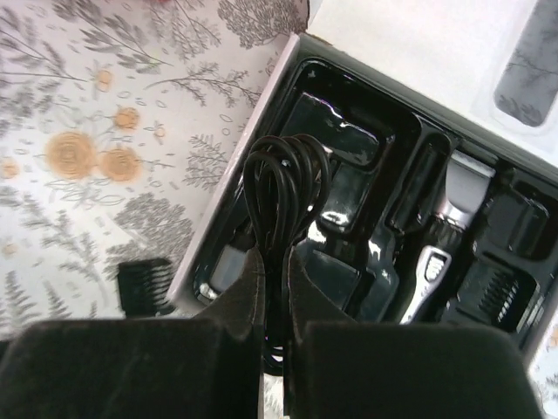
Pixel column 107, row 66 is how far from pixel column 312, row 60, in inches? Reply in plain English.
The segment joining pixel column 312, row 60 and pixel column 107, row 66 has a length of 6.8 in.
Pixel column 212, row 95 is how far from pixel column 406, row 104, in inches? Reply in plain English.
The segment joining pixel column 406, row 104 and pixel column 212, row 95 has a length of 6.2 in.
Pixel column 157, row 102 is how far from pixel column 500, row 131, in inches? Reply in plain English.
The segment joining pixel column 500, row 131 and pixel column 157, row 102 has a length of 10.6 in.
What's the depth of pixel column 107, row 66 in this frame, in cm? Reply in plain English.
The z-distance from the camera to pixel column 107, row 66 is 28.4 cm.
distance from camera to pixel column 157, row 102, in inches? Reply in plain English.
In camera coordinates, pixel column 157, row 102 has a depth of 11.4 in.
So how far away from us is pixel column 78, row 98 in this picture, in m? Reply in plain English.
Looking through the camera, pixel column 78, row 98 is about 0.283 m away.
